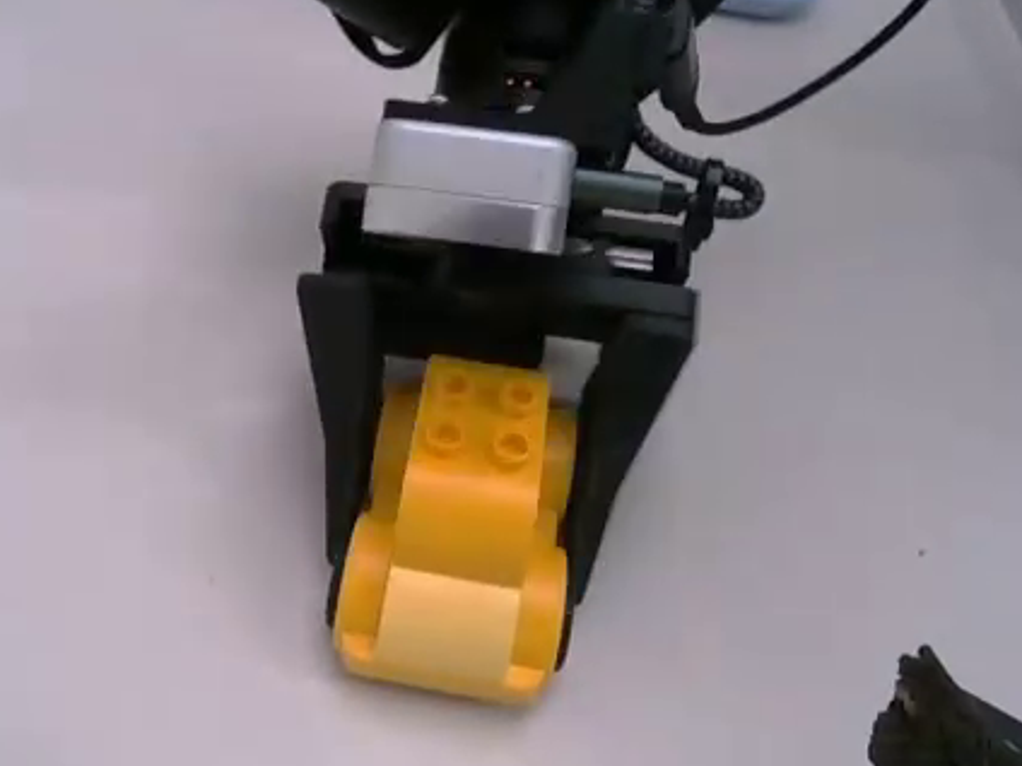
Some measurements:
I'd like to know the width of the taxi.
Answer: 50 millimeters
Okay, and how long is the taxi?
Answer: 86 millimeters
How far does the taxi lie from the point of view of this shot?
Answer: 230 millimeters
